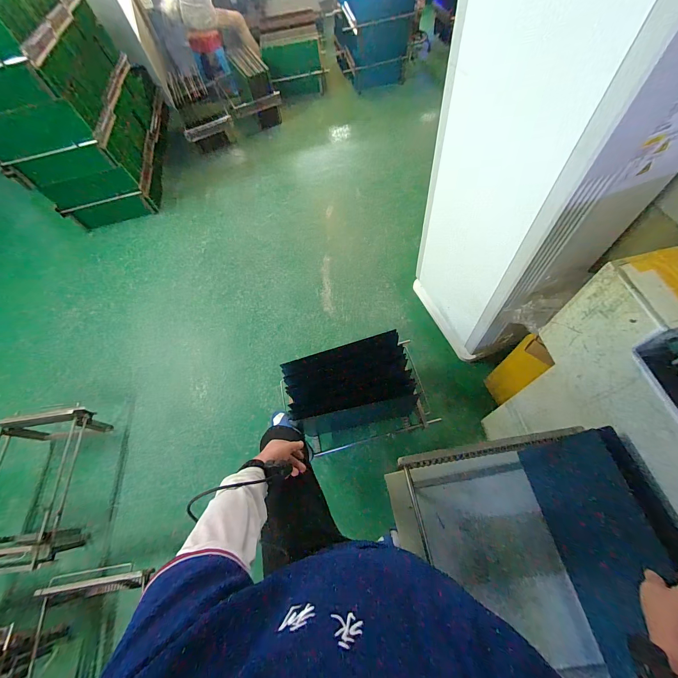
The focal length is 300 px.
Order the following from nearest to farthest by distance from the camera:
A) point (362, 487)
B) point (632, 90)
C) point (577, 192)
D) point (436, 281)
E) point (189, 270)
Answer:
point (632, 90), point (577, 192), point (362, 487), point (436, 281), point (189, 270)

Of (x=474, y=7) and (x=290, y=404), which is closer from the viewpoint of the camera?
(x=474, y=7)

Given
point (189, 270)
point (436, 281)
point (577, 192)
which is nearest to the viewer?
point (577, 192)

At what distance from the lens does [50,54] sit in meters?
1.75

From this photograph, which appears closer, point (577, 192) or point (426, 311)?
point (577, 192)

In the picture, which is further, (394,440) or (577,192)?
(394,440)

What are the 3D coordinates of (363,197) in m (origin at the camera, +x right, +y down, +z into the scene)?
(0.201, -1.142, 2.440)

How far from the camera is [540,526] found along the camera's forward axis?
0.85m

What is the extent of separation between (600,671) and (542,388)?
643mm

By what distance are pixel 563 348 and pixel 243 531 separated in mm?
749

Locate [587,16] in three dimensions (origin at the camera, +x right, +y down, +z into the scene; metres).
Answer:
(0.473, -0.614, 0.574)

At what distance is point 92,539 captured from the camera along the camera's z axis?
144.9cm

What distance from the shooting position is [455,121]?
3.383 feet

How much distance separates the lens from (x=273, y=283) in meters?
2.06

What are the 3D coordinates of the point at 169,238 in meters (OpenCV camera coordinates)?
(-1.368, -0.812, 2.427)

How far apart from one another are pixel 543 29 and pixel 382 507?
1.64 meters

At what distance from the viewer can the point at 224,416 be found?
1670 millimetres

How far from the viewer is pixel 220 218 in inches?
97.11

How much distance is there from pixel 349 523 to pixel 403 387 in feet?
2.21

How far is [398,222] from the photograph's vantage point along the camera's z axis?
7.541ft

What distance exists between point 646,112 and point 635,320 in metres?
0.43

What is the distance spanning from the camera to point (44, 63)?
1.69 m

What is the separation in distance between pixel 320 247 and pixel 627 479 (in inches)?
78.77
